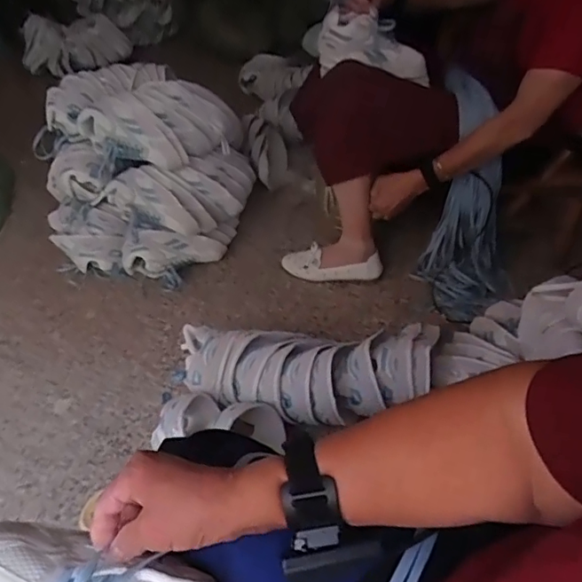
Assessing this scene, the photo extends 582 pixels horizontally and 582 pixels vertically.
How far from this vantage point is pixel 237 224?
139.2 cm

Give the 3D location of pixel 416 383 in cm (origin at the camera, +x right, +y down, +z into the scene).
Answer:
(21.4, 15.8, 90.3)

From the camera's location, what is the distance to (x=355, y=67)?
103.2cm

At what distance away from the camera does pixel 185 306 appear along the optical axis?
1.206 m

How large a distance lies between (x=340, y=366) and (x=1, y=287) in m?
0.895

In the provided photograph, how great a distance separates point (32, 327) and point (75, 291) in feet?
0.431

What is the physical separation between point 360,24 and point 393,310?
59.1 cm

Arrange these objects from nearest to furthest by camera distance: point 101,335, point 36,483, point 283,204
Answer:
point 36,483 → point 101,335 → point 283,204

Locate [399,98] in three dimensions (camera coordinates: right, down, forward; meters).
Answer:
(0.209, -0.370, 1.016)

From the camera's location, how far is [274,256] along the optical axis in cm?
135.5

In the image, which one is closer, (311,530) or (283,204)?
(311,530)

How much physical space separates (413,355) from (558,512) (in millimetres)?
613

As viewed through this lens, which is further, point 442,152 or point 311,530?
point 442,152

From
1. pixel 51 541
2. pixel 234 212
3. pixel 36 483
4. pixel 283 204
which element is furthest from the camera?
pixel 283 204

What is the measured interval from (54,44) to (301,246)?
64.53 inches

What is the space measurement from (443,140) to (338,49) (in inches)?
11.24

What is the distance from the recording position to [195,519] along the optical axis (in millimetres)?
340

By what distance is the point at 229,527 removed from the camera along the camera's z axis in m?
0.342

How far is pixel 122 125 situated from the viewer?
1180mm

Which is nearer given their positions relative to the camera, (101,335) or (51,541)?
(51,541)

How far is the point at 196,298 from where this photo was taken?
120.7cm

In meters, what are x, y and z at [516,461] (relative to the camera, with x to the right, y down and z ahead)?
(0.132, 0.100, 0.309)

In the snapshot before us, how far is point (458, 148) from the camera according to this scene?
96.1cm
